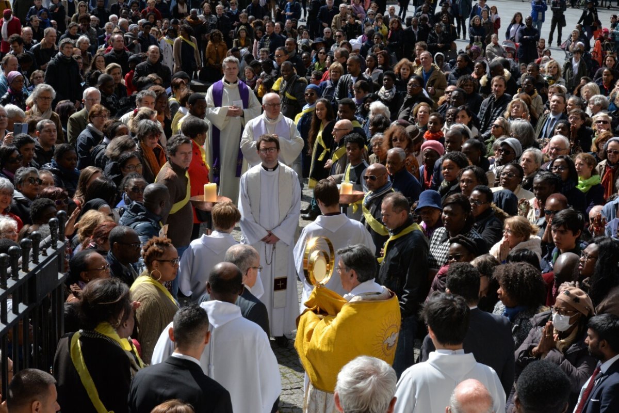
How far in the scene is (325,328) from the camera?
4984 millimetres

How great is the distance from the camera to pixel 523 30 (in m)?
21.4

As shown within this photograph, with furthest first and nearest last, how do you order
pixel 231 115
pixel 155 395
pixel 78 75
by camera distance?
pixel 78 75, pixel 231 115, pixel 155 395

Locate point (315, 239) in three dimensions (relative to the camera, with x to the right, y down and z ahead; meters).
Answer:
(0.04, 0.23, 5.57)

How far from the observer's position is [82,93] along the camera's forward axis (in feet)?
47.0

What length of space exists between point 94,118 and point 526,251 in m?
5.67

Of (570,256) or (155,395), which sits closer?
(155,395)

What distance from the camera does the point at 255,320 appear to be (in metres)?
5.41

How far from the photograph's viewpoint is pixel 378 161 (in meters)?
9.67

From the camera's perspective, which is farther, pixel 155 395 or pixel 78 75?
pixel 78 75

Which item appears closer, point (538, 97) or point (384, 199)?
point (384, 199)

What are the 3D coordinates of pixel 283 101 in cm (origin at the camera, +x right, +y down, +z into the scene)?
(-47, -190, 1471)

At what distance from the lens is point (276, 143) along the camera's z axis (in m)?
8.05

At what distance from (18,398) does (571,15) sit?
3289 cm

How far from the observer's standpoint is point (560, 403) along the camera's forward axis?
410 cm

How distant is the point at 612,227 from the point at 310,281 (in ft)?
12.4

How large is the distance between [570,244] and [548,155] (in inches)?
128

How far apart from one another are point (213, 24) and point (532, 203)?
15105 mm

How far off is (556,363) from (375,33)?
1585cm

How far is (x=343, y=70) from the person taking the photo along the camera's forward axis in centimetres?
1497

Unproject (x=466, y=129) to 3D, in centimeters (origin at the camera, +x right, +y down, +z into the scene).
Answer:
(200, -98, 1030)

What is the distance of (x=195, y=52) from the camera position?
705 inches

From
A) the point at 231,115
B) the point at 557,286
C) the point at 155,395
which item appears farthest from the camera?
the point at 231,115
